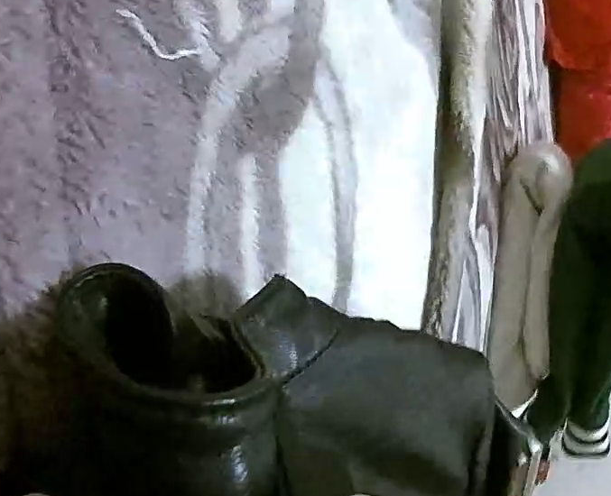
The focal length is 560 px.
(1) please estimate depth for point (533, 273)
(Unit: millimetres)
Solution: 533 mm.
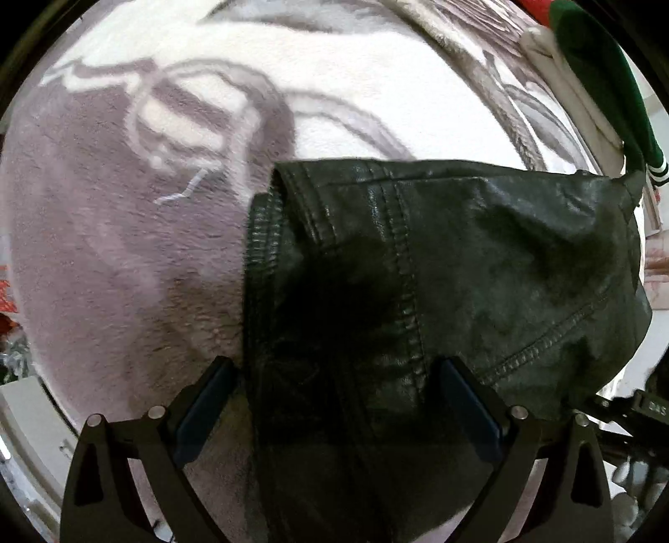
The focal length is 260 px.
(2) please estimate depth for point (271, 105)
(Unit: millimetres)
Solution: 122 mm.
